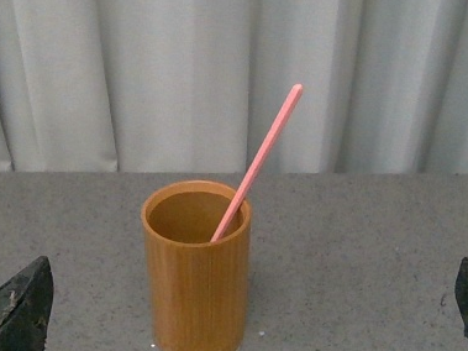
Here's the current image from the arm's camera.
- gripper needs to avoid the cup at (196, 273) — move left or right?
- right
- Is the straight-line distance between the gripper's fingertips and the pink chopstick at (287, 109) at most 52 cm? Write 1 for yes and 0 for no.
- 1
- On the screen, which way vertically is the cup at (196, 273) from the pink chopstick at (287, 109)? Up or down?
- down
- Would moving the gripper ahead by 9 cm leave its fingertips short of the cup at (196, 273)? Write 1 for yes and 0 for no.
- 1
